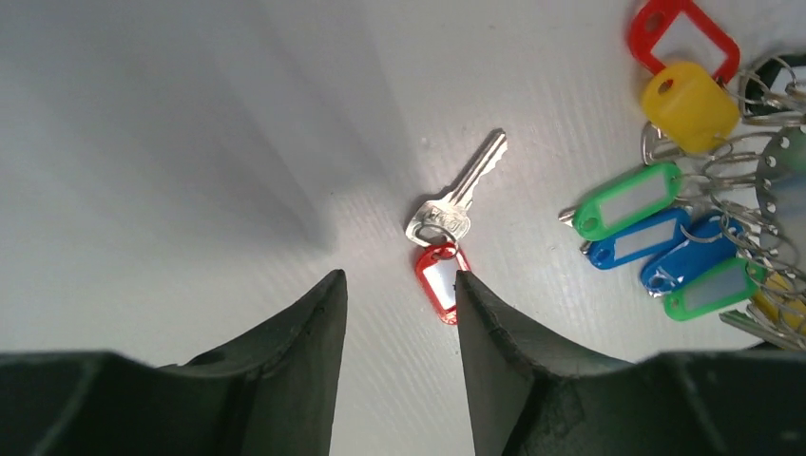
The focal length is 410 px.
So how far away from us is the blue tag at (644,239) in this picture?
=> 18.6cm.
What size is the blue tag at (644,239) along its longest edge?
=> 4.8cm.
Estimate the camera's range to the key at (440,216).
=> 16.1cm.
